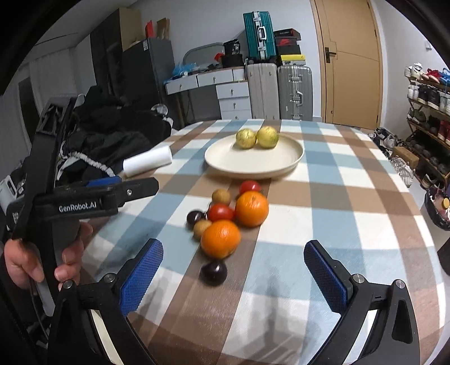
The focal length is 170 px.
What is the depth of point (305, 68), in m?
1.198
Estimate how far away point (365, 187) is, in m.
0.234
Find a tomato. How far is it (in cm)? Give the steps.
Location: (218, 212)
Opposite edges: (207, 213), (233, 211)
Apparent size = √((233 - 207)² + (213 - 211)²) = 26 px
Real size ≈ 3.2 cm
Distance = focal length × real size / apparent size = 170 × 3.2 / 26 = 20.9 cm
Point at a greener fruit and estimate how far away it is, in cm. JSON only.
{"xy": [267, 134], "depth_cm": 34.6}
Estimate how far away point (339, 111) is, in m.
1.747
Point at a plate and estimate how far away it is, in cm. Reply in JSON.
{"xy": [256, 162], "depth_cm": 32.8}
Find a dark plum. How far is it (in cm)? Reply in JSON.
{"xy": [213, 273], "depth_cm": 14.6}
